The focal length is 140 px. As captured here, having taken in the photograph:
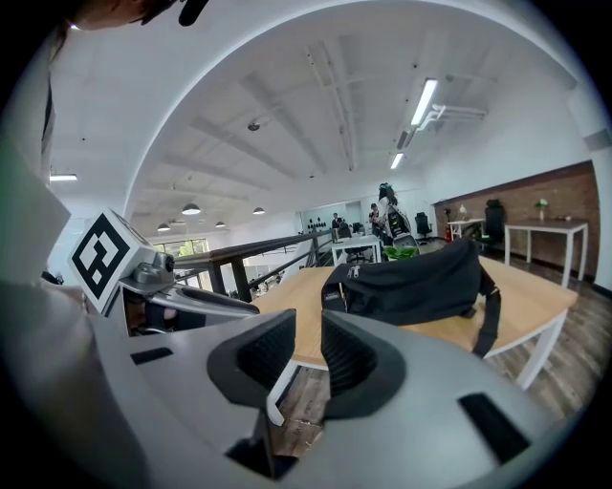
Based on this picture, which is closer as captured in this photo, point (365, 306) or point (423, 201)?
point (365, 306)

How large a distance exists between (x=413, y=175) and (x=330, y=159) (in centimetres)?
346.6

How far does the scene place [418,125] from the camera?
77.36 inches

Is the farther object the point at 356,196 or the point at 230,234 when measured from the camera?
the point at 230,234

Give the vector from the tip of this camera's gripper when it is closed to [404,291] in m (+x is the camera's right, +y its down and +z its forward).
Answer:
(0.257, 0.079, 0.218)

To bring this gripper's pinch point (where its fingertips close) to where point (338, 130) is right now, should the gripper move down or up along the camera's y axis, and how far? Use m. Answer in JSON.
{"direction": "up", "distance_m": 2.823}

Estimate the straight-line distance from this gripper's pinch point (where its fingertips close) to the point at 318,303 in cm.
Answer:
45.6

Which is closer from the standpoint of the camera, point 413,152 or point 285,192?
point 413,152

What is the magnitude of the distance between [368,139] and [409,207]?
317.4 cm

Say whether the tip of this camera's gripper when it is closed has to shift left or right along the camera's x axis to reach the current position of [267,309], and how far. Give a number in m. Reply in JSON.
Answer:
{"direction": "left", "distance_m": 0.152}

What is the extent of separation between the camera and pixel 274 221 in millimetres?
6730

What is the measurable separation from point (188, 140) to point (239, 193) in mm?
3994

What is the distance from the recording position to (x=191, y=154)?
9.663 ft

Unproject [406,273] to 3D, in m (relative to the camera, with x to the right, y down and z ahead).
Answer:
(0.256, 0.084, 0.326)

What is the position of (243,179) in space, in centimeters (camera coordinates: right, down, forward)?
(-259.6, -251.6, 530.0)

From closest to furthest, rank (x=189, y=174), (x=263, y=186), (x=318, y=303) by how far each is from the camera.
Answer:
1. (x=318, y=303)
2. (x=189, y=174)
3. (x=263, y=186)

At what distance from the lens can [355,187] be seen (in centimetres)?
592.8

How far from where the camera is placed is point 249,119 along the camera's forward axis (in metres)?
2.508

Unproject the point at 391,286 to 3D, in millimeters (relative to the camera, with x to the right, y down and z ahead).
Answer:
(218, 117, 337)

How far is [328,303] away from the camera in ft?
1.223

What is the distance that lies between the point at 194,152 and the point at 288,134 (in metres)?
2.582

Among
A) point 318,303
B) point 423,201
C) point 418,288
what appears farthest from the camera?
point 423,201

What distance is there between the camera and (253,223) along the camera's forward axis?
269.85 inches

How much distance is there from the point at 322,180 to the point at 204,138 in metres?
4.929

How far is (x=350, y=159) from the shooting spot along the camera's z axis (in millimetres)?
4602

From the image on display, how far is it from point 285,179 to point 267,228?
8.115 ft

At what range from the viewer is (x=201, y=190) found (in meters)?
4.929
